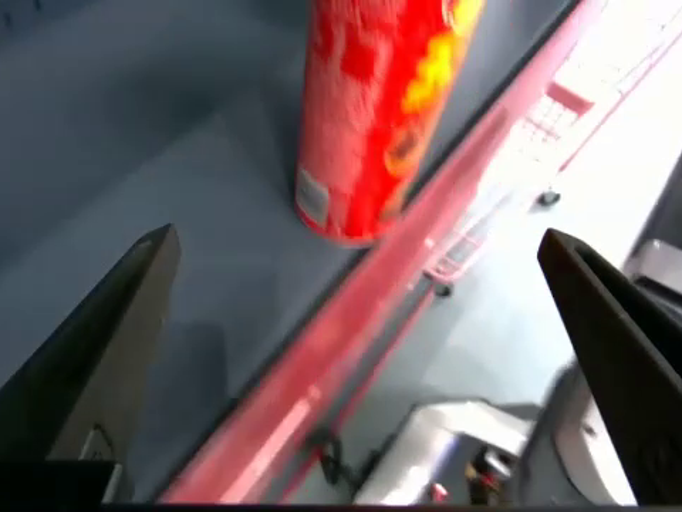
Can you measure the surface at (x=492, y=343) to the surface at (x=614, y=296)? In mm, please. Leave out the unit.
1314
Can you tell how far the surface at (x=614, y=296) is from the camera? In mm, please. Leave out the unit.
105
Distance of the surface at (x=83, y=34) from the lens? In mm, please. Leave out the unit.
332
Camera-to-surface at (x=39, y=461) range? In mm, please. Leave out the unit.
63
